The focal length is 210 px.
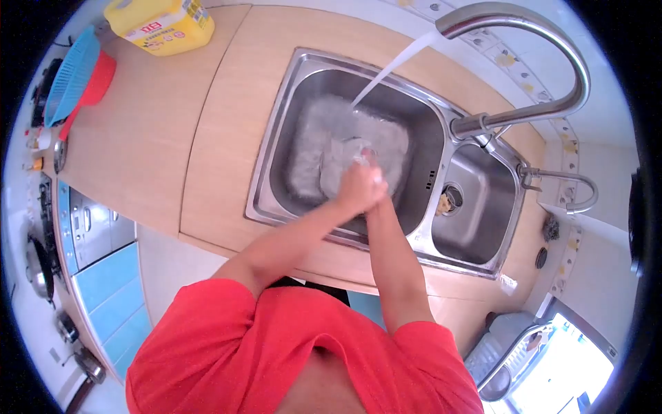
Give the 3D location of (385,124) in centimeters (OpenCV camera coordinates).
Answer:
(17.1, -26.1, 51.8)

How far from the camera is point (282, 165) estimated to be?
1.689 feet

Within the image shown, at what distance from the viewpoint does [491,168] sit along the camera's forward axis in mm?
517

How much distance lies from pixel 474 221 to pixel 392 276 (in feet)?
1.505

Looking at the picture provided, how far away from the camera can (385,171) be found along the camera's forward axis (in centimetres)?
55.9

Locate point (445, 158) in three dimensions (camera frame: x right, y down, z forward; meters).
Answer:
(0.274, -0.139, 0.403)

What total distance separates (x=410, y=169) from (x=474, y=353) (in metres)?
0.626

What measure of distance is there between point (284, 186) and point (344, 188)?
0.647ft

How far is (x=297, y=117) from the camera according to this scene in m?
0.492

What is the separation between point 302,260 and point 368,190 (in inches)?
6.69

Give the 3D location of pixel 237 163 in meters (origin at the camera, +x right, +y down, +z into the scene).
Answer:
(-0.170, -0.112, 0.384)

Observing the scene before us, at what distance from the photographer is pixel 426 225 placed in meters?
0.433

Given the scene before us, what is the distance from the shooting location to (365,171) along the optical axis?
362 millimetres

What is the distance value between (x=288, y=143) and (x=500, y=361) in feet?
2.793

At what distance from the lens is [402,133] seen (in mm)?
520

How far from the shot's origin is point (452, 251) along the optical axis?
0.568 meters

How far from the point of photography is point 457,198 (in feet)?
1.973
